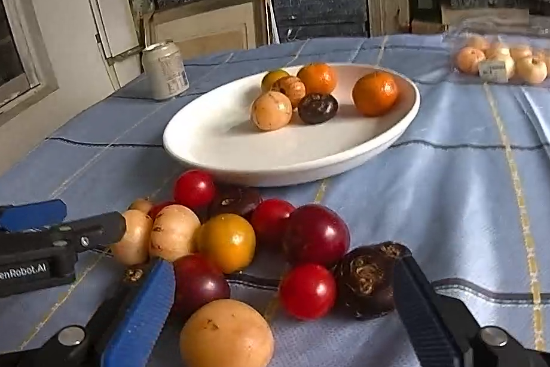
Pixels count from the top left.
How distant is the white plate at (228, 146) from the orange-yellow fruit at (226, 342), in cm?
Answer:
24.2
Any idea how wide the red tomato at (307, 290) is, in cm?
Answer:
3.0
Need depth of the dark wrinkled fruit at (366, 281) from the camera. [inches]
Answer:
7.1
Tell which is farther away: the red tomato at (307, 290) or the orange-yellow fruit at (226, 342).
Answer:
red tomato
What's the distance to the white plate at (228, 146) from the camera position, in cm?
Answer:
37.0
